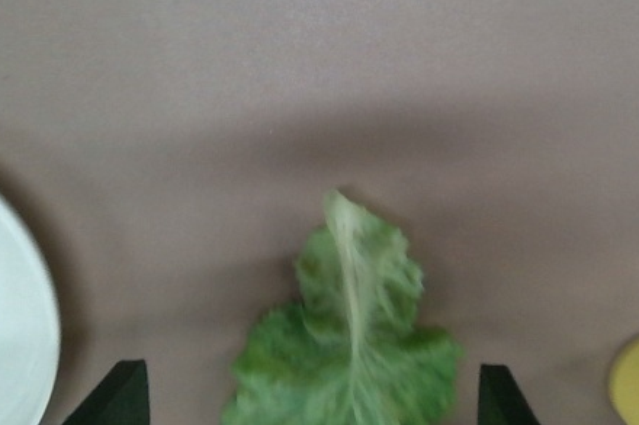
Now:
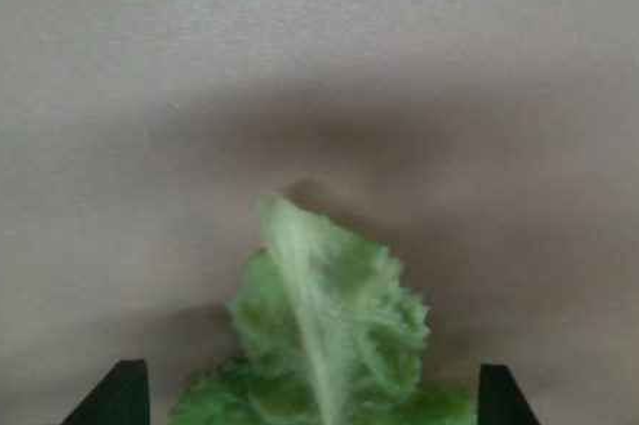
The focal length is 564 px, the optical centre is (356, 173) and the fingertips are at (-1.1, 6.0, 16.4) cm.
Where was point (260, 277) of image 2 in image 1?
[317, 244]
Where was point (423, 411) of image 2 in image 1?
[416, 340]
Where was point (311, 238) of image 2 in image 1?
[355, 220]
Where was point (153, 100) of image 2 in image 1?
[253, 120]
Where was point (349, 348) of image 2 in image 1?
[372, 293]
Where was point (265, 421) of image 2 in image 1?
[311, 340]
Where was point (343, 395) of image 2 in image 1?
[366, 325]
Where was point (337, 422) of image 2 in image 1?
[361, 343]
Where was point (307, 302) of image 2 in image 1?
[349, 260]
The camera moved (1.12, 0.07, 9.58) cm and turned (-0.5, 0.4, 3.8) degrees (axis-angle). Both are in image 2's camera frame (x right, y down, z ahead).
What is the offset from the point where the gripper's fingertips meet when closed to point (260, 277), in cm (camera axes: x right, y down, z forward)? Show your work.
In image 1: (317, 244)
Lens distortion: small
Without the rotation = (317, 244) rotated by (0.5, -0.4, -3.8) degrees = (318, 242)
Disparity in x = 318 - 260 = 58 px
Pixels from centre = 318 - 356 = -38 px
Depth = (focal length * move right - pixels from centre * move ahead) / disparity = (564 * 1.12 - (-38) * 9.58) / 58 = (631.68 - (-364.04)) / 58 = 995.72 / 58 = 17.2 cm
Right of the camera = (x - centre x) * depth / focal length = (260 - 356) * 17.2 / 564 = -2.9 cm
Down from the camera = (y - centre y) * depth / focal length = (277 - 173) * 17.2 / 564 = 3.2 cm
Offset = (right, down, depth) - fingertips = (-2.9, 3.2, 17.2) - (-1.1, 6.0, 16.4) = (-1.8, -2.8, 0.8) cm
Between the fingers? no
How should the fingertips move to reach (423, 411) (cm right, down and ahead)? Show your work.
In image 1: (416, 340)
Lens distortion: small
Without the rotation = (416, 340) rotated by (0.5, -0.4, -3.8) degrees = (423, 330)
Disparity in y = 330 - 411 = -81 px
Pixels from centre = 330 - 173 = 157 px
Depth = (focal length * move down - pixels from centre * move ahead) / disparity = (564 * 0.07 - 157 * 9.58) / (-81) = (39.48 - 1504.06) / (-81) = -1464.58 / (-81) = 18.1 cm
Right of the camera = (x - centre x) * depth / focal length = (423 - 356) * 18.1 / 564 = 2.2 cm
Down from the camera = (y - centre y) * depth / focal length = (411 - 173) * 18.1 / 564 = 7.6 cm
Offset = (right, down, depth) - fingertips = (2.2, 7.6, 18.1) - (-1.1, 6.0, 16.4) = (3.3, 1.6, 1.7) cm
Between the fingers? no
